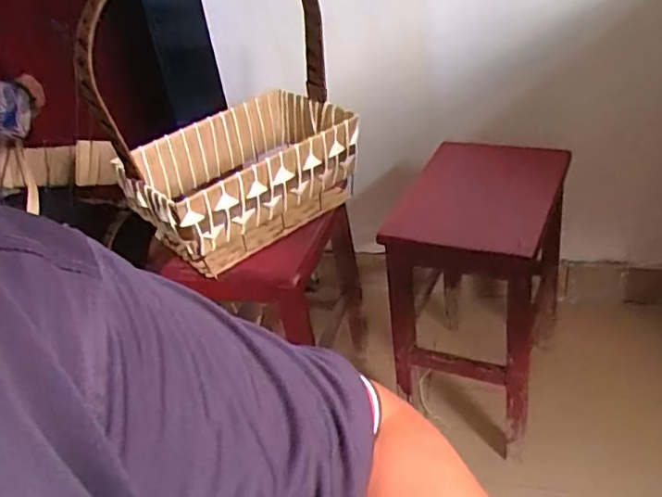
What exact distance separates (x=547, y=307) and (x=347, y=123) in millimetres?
632

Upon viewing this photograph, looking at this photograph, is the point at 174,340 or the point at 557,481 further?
the point at 557,481

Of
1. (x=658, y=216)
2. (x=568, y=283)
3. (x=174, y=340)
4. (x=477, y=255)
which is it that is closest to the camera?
(x=174, y=340)

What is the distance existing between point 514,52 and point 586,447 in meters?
0.806

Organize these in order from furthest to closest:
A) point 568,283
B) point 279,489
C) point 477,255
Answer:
point 568,283
point 477,255
point 279,489

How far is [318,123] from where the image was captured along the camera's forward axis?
1.061 metres

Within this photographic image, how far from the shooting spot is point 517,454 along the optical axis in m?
1.161

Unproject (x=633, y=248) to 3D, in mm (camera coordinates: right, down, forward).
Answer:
(683, -1, 1384)

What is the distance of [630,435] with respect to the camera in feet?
3.914

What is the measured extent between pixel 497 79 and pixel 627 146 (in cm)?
30.9

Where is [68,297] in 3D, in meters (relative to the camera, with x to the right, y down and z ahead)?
(-0.088, 0.016, 0.205)

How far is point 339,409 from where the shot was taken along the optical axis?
0.994 feet

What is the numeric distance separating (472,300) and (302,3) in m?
0.769

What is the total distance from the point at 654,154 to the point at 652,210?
0.130m

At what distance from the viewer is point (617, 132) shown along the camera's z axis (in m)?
1.286

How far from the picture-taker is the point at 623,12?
1094mm

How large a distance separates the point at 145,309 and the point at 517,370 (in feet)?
2.866

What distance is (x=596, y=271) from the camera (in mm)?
1433

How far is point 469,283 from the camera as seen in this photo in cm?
140.5

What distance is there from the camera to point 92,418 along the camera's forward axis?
201 millimetres

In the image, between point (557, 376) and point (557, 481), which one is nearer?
point (557, 481)

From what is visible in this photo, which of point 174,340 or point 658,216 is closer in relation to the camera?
point 174,340

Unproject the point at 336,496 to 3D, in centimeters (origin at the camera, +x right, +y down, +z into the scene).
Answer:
(0.3, 11.5, 28.4)
